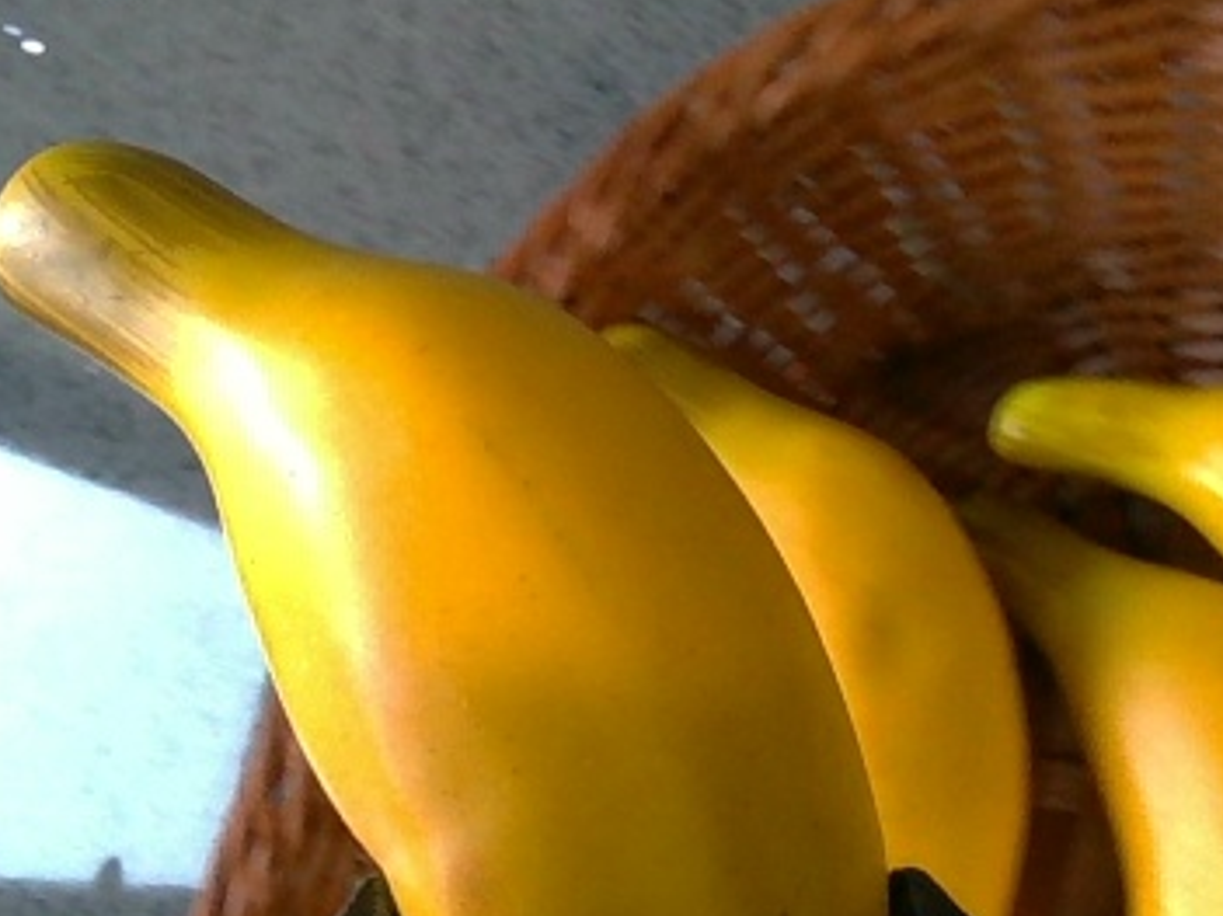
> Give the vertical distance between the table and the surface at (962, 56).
6.0 cm
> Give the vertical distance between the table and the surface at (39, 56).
0.0 cm
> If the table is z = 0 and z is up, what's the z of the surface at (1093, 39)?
5.6 cm
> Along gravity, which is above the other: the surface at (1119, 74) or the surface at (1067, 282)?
the surface at (1119, 74)
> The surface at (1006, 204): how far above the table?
3.3 cm
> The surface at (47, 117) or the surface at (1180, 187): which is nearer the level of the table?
the surface at (47, 117)
